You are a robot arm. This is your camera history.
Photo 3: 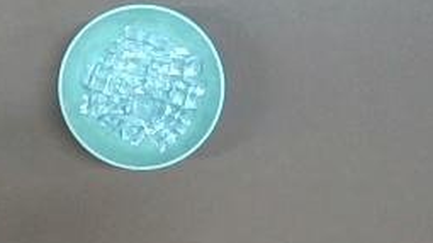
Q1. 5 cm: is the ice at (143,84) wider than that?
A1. Yes

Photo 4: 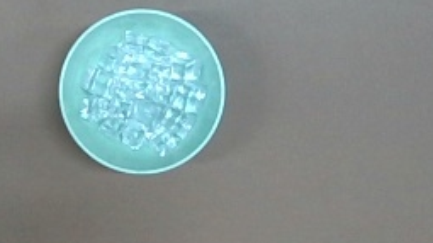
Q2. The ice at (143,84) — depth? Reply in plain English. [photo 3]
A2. Roughly 56 cm.

